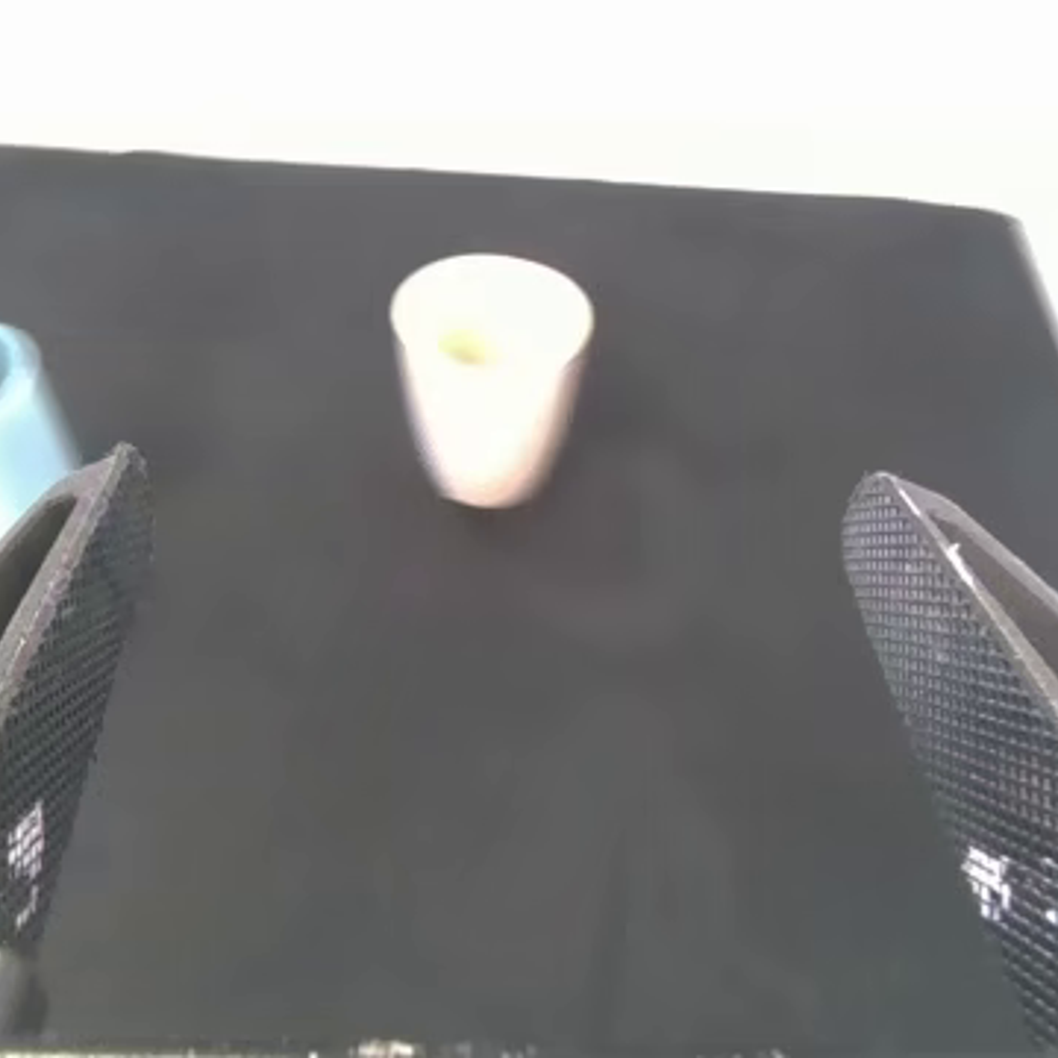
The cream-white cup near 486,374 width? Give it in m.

It's about 0.080 meters across.

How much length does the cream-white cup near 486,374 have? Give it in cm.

My estimate is 11.7 centimeters.

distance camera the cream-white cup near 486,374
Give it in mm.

Maybe 394 millimeters.

